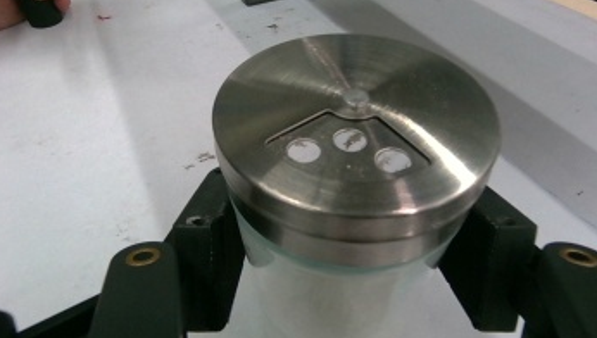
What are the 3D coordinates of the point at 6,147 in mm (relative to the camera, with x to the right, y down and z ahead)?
(-157, -12, 201)

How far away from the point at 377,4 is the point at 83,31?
0.238 m

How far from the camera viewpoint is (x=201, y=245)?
0.069 m

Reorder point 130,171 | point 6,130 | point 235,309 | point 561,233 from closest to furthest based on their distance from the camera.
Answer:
1. point 235,309
2. point 561,233
3. point 130,171
4. point 6,130

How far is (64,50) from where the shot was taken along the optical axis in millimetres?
268

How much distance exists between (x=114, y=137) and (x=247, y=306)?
125 millimetres

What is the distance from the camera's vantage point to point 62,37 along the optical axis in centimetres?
28.1

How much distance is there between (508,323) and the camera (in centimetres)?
7.3

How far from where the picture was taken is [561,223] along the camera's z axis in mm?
169

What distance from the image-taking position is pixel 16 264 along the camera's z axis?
0.506 ft

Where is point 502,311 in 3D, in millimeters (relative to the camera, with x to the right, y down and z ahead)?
(40, 28, 73)

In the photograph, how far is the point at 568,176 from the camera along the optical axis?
0.189 meters

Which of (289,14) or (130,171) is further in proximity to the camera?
(289,14)

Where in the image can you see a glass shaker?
(356, 159)

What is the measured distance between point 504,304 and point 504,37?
0.276 metres

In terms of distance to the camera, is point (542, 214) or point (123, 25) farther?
point (123, 25)

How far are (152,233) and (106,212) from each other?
0.027 meters

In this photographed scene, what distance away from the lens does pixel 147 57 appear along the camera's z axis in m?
0.262
